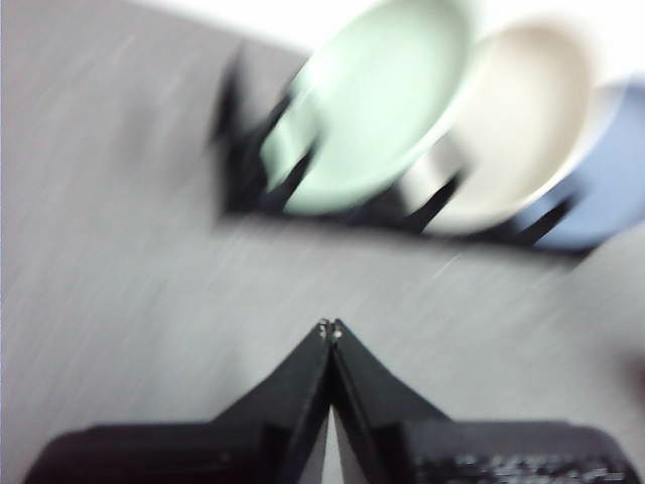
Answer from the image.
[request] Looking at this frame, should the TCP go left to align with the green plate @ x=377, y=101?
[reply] Nope.
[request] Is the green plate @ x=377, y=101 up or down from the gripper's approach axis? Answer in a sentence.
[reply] Move the gripper up.
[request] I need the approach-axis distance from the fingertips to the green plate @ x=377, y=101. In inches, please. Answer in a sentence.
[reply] The green plate @ x=377, y=101 is 10.9 in ahead.
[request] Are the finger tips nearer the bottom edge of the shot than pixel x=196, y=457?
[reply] Nope.
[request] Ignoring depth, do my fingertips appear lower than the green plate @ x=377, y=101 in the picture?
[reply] Yep.
